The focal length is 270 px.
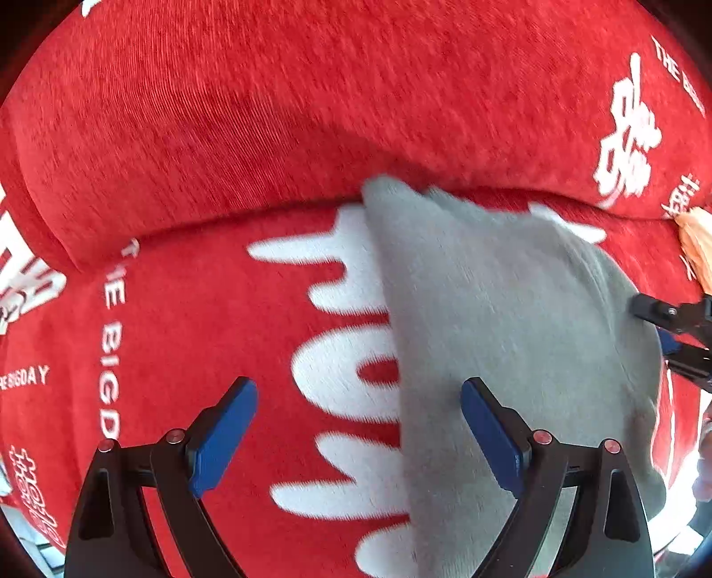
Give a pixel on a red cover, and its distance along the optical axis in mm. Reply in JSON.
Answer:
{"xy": [222, 132], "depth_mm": 136}

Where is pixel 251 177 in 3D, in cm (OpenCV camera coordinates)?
(-8.0, -9.5, 18.0)

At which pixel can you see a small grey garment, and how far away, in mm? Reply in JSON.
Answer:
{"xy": [511, 311], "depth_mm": 141}

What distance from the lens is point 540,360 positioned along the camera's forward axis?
12.8 cm

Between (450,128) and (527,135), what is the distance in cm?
6.7

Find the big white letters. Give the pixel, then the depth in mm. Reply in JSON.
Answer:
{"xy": [343, 364], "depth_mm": 166}

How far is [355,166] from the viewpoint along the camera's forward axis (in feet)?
0.609

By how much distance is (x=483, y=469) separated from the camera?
0.106 metres

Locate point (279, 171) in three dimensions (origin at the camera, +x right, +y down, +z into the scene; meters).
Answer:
(-0.058, -0.097, 0.180)

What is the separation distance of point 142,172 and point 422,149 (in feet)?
0.697

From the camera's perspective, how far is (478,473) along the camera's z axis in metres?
0.106

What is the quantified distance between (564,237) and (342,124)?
0.591 ft

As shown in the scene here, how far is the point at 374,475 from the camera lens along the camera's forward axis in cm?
14.0

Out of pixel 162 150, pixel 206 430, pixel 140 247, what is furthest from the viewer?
pixel 140 247

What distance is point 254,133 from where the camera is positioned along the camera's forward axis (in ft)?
0.468

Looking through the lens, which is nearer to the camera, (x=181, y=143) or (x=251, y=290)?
(x=181, y=143)

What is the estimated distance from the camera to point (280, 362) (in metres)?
0.170

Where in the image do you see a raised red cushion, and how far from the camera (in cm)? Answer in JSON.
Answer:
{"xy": [311, 89], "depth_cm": 12.0}

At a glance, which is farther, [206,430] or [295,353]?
[295,353]

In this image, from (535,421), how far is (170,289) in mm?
280

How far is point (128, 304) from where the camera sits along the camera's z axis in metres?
0.193
